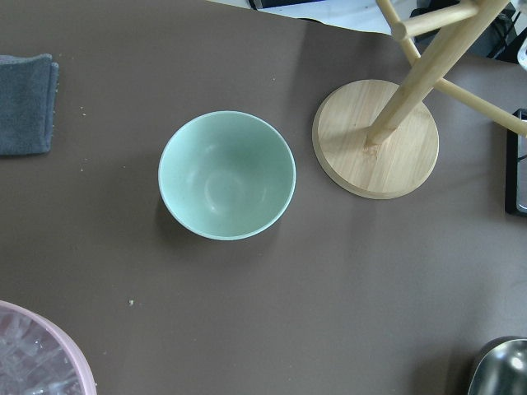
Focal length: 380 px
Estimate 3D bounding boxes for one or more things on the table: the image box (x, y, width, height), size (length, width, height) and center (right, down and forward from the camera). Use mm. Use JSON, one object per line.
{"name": "mint green bowl", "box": [158, 111, 138, 129], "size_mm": [131, 129, 54], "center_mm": [-37, -17, 402]}

